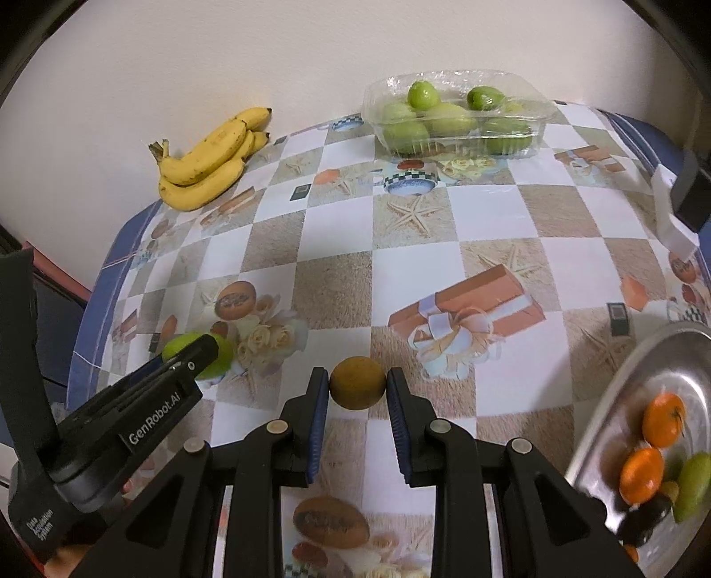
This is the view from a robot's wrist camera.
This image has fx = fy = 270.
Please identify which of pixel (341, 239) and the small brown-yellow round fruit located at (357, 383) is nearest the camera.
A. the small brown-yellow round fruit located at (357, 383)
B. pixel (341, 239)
A
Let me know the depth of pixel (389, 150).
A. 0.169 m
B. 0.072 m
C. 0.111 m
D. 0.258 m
D
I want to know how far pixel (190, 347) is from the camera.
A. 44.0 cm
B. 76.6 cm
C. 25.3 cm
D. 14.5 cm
D
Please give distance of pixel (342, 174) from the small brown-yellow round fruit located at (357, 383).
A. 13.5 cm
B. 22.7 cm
B
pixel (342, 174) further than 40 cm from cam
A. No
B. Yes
A
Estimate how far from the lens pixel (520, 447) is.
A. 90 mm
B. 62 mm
B
